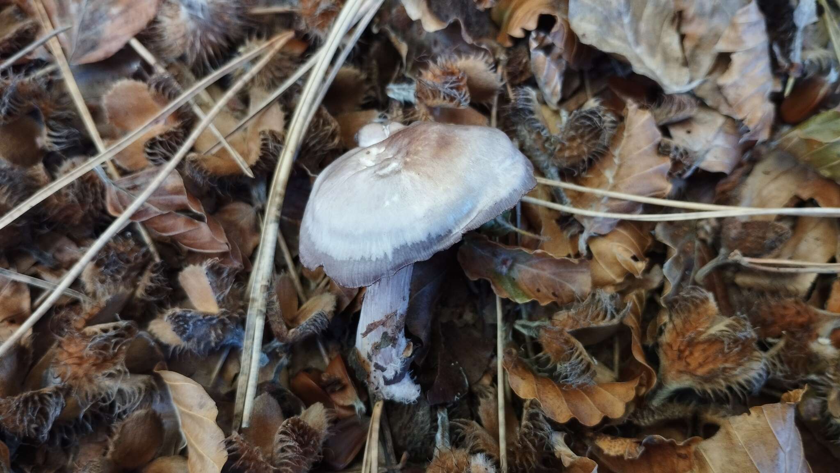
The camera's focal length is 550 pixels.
[request] I need the width of the mushroom stem near (386, 337). Report lengths in meters.
[reply] 0.013 m
[request] Kindly provide the distance between the mushroom stem near (386, 337) and the dry brown leaf near (625, 171). Report lengths in meters.
[reply] 0.077 m
[request] what length is the pine needle near (194, 108)
Report lengths in meters.
[reply] 0.055 m
[request] When you look at this picture and think about how far things are from the camera, which would you say is nearer, the mushroom near (403, 222) or the dry brown leaf near (625, 171)?
[reply] the mushroom
